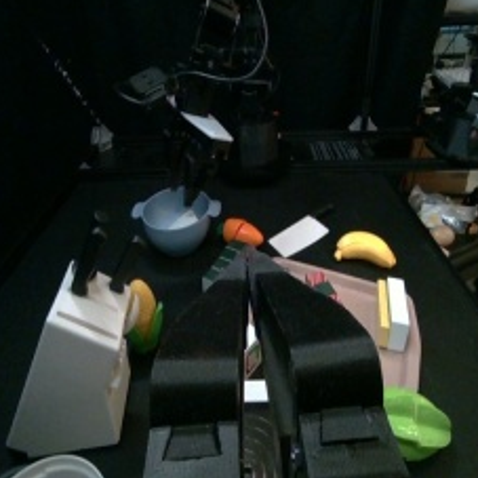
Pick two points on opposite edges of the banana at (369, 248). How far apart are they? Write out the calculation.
Physical size ≈ 7.8 cm
Endpoints: (337, 243), (391, 252)
Size in the image = √((391 - 337)² + (252 - 243)²) = 55 px
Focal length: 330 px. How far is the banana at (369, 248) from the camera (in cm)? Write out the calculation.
Distance = focal length · physical size / size in the image = 330 · 7.8 / 55 = 46.8 cm
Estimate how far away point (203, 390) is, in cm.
7.0
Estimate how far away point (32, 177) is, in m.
0.638
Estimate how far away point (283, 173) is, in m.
0.709
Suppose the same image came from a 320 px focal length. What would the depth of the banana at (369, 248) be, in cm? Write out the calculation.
Distance = focal length · physical size / size in the image = 320 · 7.8 / 55 = 45.4 cm
